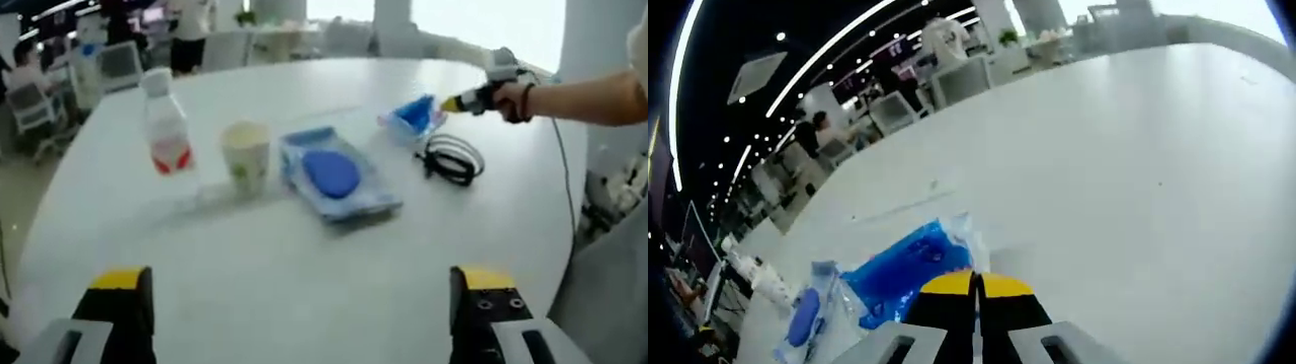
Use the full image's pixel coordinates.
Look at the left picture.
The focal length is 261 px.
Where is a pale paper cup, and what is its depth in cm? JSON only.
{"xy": [246, 157], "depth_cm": 29.4}
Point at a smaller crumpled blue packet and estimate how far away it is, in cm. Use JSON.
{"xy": [414, 116], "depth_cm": 45.6}
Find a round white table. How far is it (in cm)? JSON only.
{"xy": [265, 363], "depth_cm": 15.5}
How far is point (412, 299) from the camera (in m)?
0.202
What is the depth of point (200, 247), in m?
0.256
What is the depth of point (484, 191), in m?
0.335
